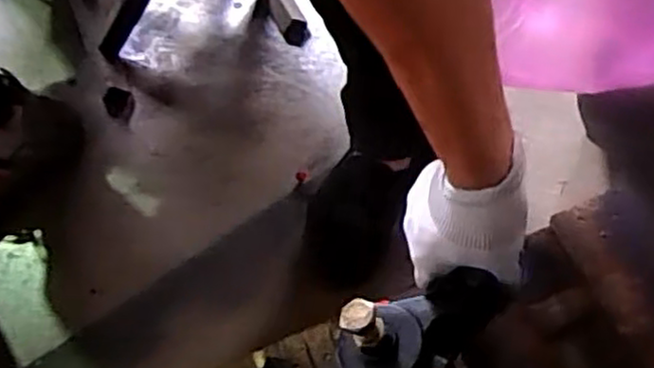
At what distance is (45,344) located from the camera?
81.3 cm

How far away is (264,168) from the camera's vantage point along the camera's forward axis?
898 millimetres

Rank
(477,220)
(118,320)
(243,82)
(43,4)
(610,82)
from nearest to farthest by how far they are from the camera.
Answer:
1. (477,220)
2. (610,82)
3. (118,320)
4. (243,82)
5. (43,4)

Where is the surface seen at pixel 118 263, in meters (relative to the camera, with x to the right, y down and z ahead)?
(-0.237, 0.096, 0.866)

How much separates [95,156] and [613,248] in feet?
2.112

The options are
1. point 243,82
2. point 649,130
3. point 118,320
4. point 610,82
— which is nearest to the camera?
point 610,82

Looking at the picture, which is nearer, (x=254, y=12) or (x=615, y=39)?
(x=615, y=39)

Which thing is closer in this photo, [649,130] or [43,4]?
[649,130]

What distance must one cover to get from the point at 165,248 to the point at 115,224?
0.226 feet

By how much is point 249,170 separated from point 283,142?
0.176ft

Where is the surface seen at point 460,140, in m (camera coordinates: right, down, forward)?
(0.082, -0.026, 0.431)

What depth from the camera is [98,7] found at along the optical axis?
43.16 inches

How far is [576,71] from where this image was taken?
0.614 m

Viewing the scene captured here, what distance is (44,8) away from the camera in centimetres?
113.9

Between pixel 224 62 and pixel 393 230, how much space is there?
370mm

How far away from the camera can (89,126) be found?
3.210 ft

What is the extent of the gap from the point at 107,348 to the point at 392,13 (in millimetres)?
565

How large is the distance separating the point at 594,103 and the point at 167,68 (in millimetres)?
565

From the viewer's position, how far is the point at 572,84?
61.5 centimetres

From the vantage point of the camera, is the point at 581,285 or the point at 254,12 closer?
the point at 581,285

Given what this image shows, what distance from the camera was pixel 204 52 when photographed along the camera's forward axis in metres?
1.029

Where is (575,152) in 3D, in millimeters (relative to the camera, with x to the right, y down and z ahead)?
(299, -39, 830)

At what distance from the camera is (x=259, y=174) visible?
89.5 centimetres
